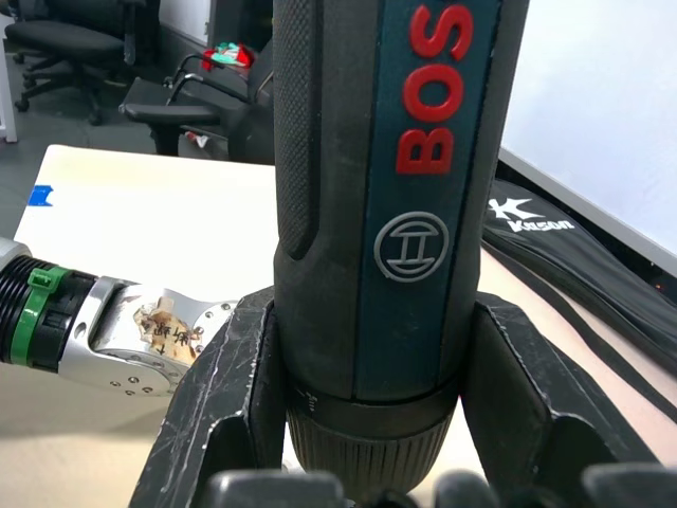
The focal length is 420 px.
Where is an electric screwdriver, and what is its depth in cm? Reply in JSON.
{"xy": [394, 87], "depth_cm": 5.6}
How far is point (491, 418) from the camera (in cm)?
7.3
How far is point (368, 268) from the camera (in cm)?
6.3
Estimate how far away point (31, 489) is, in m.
0.217
